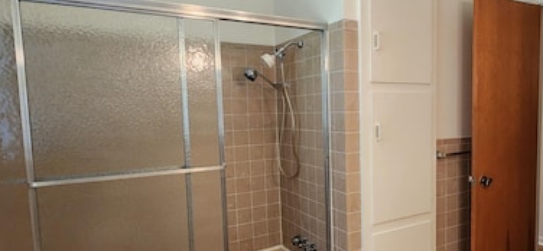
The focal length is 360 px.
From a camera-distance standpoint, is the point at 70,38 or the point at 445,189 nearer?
the point at 70,38

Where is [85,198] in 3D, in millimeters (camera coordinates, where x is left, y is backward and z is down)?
(842, -1865, 349)

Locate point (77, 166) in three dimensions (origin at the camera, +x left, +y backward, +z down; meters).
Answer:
(0.85, -1.82, 0.19)

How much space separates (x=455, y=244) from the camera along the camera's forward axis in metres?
2.23

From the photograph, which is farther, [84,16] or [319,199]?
[319,199]

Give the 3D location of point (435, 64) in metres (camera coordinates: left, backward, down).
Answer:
(-1.04, -2.12, -0.39)

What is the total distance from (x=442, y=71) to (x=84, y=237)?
2.20 meters

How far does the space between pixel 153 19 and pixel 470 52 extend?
1.94m

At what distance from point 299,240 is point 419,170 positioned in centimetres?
98

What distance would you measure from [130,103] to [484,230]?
7.09ft

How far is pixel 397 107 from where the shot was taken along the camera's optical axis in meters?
2.00

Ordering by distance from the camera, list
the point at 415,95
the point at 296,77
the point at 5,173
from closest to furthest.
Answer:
the point at 5,173 < the point at 415,95 < the point at 296,77

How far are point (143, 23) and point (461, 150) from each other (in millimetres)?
2012

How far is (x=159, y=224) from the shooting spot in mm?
1976

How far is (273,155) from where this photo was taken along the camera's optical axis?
272 cm

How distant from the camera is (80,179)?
181cm

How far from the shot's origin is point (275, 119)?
8.82ft

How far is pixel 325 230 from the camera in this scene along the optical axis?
2.16 metres

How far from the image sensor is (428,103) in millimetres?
2089

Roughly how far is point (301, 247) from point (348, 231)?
2.01 ft

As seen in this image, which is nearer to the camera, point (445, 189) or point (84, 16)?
point (84, 16)

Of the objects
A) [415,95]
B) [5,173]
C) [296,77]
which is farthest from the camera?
[296,77]

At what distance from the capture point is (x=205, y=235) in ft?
6.66
